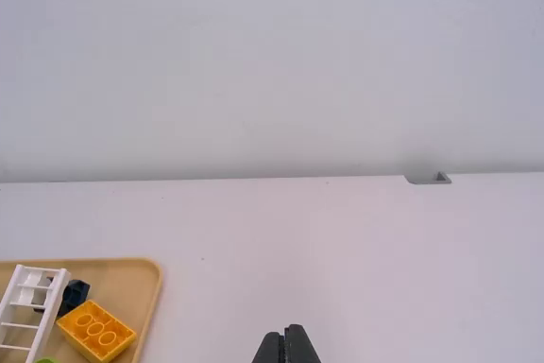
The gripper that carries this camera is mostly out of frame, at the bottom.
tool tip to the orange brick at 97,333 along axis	15.1 cm
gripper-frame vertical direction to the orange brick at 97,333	down
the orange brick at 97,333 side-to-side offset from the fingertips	left: 14.7 cm
